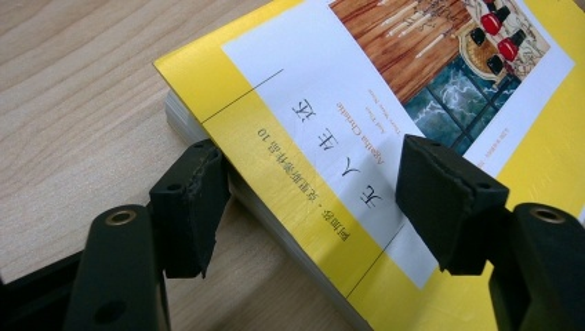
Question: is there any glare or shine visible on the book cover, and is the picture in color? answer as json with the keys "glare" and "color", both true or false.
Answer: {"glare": true, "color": true}

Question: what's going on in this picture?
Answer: two black gripper fingers are positioned around a yellow and white paperback with chinese text on its cover, lying on a light wood-grain surface.

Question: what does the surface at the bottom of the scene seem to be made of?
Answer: light wood or wood-look laminate

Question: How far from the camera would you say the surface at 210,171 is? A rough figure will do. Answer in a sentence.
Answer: The z-distance from the camera to the surface at 210,171 is 8 centimeters.

